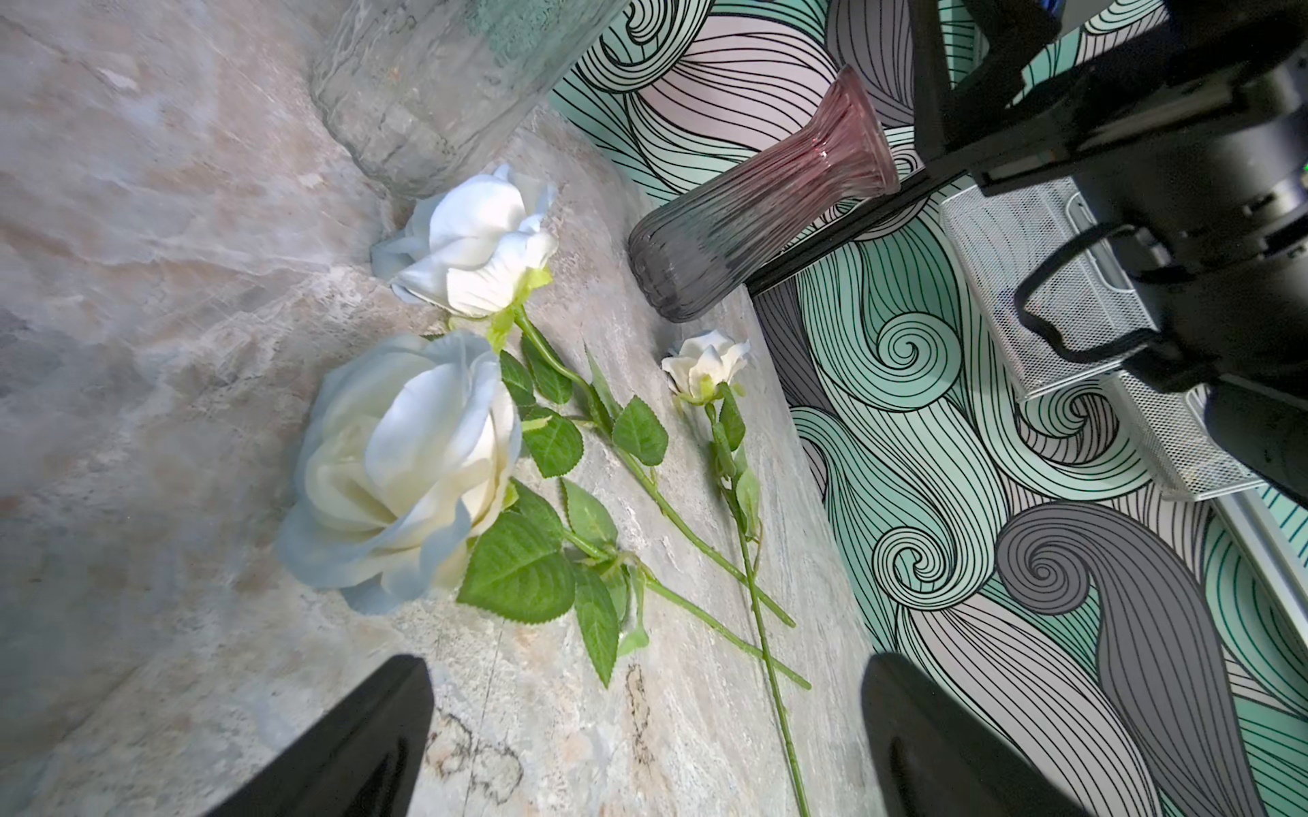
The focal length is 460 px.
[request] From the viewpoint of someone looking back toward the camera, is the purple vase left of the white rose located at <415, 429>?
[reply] Yes.
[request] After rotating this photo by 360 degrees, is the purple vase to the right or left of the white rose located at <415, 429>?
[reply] Right.
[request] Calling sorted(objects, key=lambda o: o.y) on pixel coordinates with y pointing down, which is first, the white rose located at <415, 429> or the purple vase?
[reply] The purple vase.
